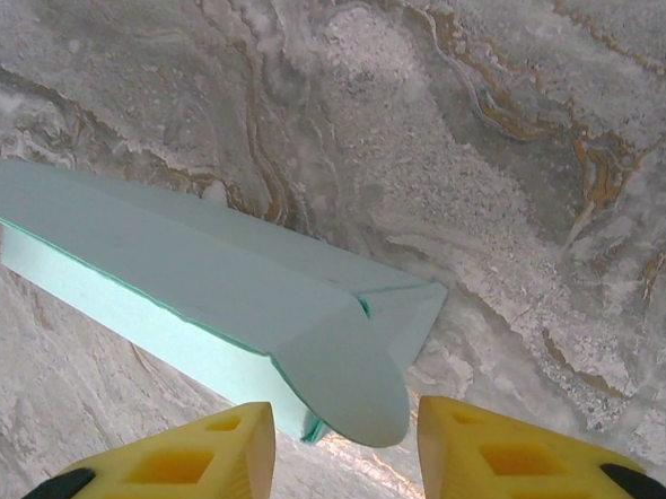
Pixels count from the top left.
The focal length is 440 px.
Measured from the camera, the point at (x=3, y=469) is 0.322 metres away.
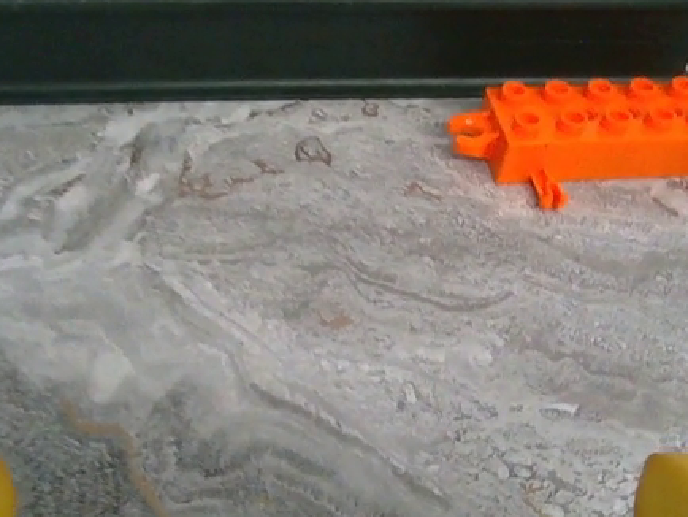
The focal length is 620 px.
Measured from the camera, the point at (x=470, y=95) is 0.256 metres away.
